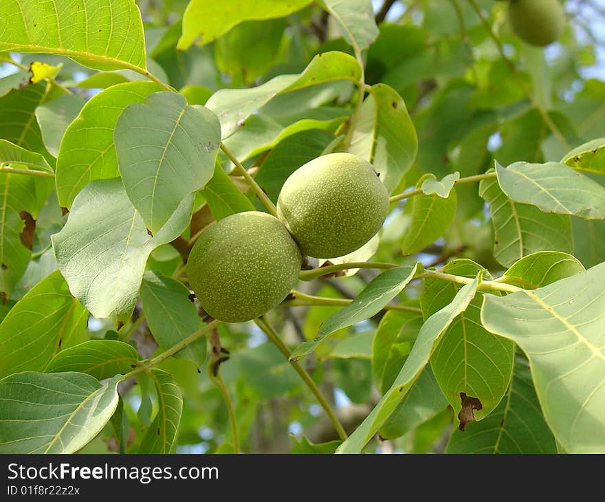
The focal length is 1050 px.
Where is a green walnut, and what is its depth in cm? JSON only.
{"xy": [333, 204], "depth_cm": 44.6}
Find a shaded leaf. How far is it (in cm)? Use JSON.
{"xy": [410, 368], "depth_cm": 37.9}
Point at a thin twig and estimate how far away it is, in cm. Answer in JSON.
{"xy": [302, 375], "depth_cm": 52.9}
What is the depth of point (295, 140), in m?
0.54
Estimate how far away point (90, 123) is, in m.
0.45
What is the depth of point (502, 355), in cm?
45.6
